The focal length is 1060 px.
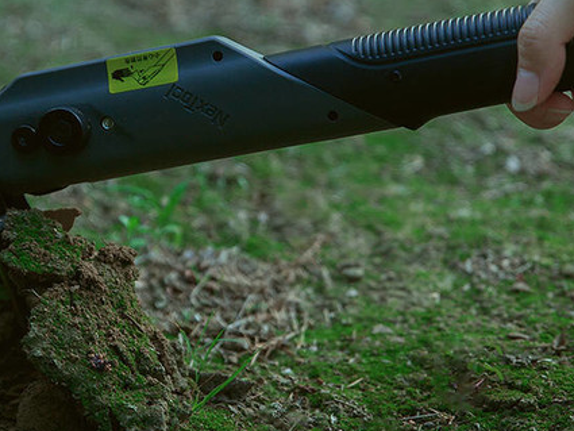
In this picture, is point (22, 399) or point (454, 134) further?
point (454, 134)

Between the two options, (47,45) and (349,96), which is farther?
(47,45)

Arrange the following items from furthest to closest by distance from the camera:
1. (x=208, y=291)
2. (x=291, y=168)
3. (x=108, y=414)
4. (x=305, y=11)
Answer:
(x=305, y=11) → (x=291, y=168) → (x=208, y=291) → (x=108, y=414)

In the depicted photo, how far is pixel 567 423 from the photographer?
180 cm

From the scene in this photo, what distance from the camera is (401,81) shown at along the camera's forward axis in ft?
5.59

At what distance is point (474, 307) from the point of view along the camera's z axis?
7.08 feet

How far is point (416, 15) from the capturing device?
3246 mm

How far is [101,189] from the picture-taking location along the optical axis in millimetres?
2558

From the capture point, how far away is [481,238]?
2377 millimetres

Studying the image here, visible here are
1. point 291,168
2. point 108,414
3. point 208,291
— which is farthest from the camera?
point 291,168

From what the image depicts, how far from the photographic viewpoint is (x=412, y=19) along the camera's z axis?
324 centimetres

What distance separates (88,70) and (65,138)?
4.7 inches

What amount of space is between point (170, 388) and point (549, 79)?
0.78 metres

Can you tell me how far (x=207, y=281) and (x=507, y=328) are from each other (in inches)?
24.2

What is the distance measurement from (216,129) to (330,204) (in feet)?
2.78

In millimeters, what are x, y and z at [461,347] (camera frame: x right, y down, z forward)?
(319, 242, 2010)

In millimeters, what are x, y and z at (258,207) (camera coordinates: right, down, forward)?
(-70, -21, 2558)

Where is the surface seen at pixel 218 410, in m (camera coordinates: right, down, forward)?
(-0.12, 0.33, 1.84)

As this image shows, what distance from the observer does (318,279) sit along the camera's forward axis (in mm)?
2289

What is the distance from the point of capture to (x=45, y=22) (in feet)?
10.5

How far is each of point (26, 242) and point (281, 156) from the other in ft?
3.57

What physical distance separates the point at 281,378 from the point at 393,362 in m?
0.21
